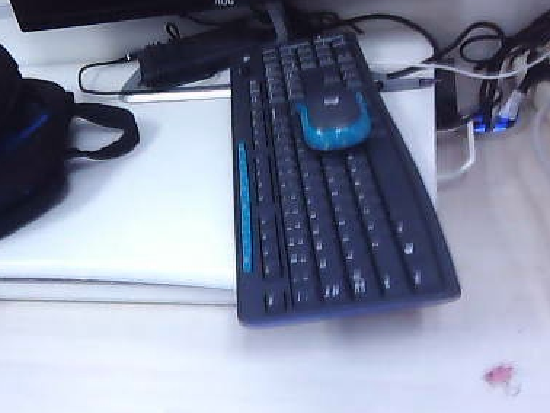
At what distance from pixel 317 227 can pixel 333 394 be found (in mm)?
120

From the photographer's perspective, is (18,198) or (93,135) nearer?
(18,198)

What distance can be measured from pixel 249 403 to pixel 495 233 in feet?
0.86

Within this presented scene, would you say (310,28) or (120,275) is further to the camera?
(310,28)

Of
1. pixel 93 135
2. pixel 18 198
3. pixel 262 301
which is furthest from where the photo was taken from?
pixel 93 135

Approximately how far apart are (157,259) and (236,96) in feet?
0.78

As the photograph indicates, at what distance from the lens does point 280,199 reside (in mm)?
532

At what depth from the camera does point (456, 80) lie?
747 mm

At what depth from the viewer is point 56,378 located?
507mm

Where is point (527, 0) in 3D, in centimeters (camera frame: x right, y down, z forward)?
(27.9, -22.8, 78.4)

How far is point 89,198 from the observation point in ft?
2.03

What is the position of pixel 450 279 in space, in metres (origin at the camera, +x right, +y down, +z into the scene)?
(0.112, 0.048, 0.437)

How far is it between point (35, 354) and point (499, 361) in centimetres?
35.9

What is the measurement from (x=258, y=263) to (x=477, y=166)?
297mm

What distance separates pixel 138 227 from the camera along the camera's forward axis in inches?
22.28

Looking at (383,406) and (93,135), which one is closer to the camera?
(383,406)

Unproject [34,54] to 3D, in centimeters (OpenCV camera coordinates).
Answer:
(-34.2, -21.7, 92.9)

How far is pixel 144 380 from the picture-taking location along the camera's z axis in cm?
49.4

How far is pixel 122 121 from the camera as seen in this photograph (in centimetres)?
69.8

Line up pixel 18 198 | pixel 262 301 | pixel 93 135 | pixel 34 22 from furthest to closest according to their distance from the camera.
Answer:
pixel 34 22 → pixel 93 135 → pixel 18 198 → pixel 262 301

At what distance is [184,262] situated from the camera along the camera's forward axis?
0.52 m

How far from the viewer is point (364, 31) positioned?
81.4 cm

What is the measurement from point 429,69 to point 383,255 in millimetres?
335
